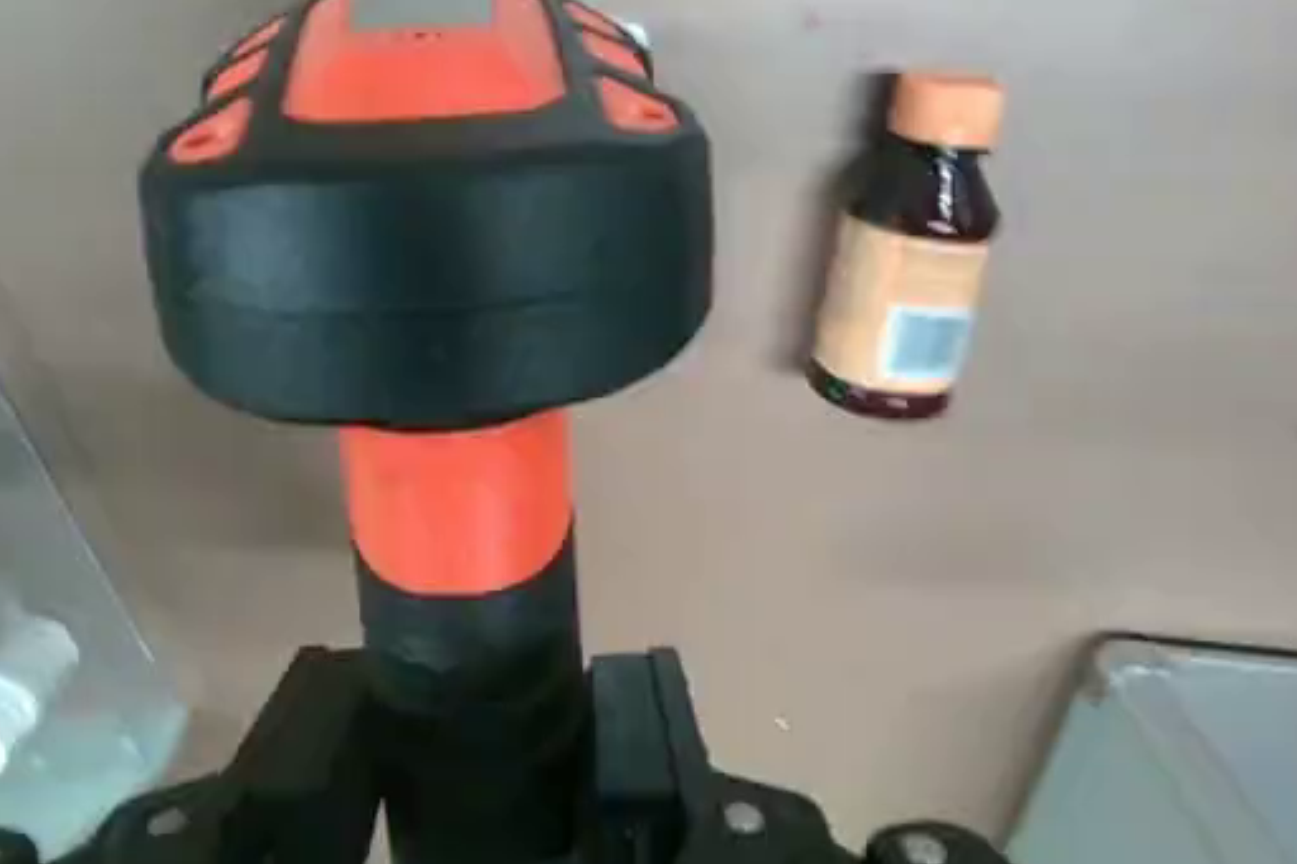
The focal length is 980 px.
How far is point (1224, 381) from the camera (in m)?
0.333
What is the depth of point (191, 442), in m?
0.360
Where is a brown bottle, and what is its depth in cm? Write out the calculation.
Position in the image: (923, 214)
Opposite edges: (873, 413), (954, 73)
Apparent span = sqrt((954 - 873)^2 + (413 - 73)^2) = 350 px
True span ≈ 9.9 cm
Depth = focal length * true span / apparent span = 980 * 9.9 / 350 = 27.7 cm
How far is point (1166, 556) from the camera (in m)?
0.366
